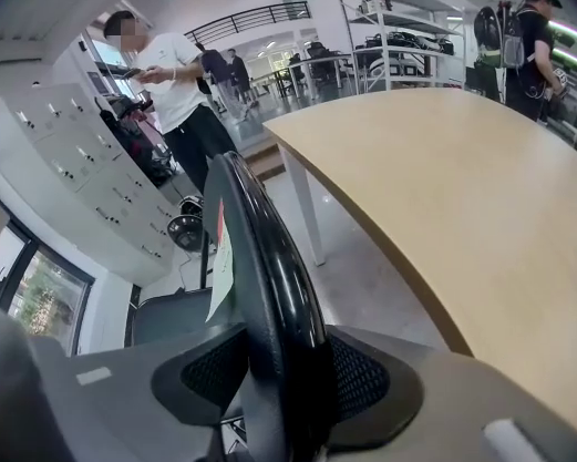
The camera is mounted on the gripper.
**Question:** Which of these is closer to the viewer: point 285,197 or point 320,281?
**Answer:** point 320,281

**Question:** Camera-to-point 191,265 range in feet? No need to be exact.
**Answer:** 4 feet, roughly.

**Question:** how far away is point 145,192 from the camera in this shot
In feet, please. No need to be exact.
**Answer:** It's roughly 4 feet from the lens.

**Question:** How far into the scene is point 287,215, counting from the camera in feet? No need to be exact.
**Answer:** 4 feet from the camera.

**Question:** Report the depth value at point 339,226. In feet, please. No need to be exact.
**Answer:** I'd say 4 feet.

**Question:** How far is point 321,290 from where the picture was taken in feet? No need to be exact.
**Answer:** About 3 feet from the camera.

